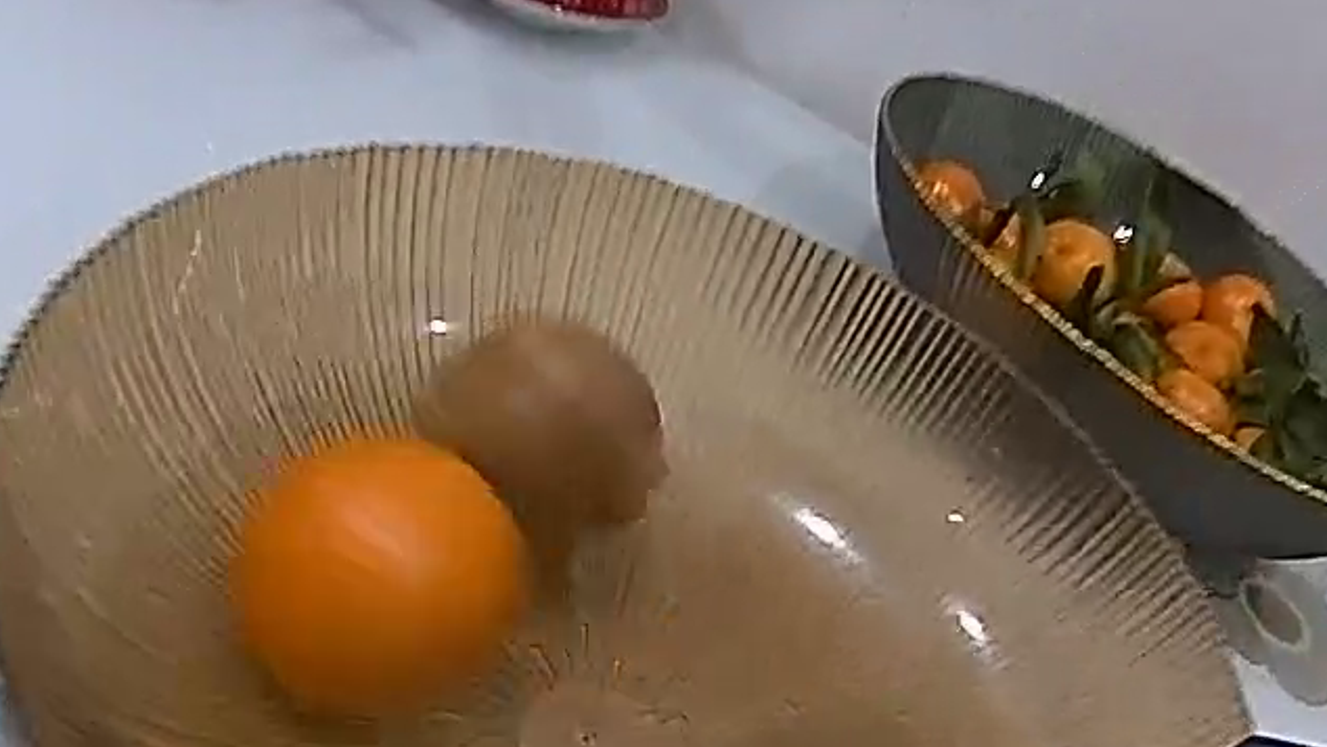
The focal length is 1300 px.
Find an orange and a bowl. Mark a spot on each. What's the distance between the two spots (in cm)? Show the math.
Orange: at (379, 572), depth ≈ 24.3 cm
Bowl: at (1217, 496), depth ≈ 36.2 cm
Difference in the image plane ≈ 24.6 cm
Depth difference = 36.2 - 24.3 = 11.9 cm
Straight-line distance = √(difference in the image plane² + depth difference²) = √(24.6² + 11.9²) = 27.3 cm
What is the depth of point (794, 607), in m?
0.330
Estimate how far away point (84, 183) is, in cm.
38.9
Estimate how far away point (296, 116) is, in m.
0.459
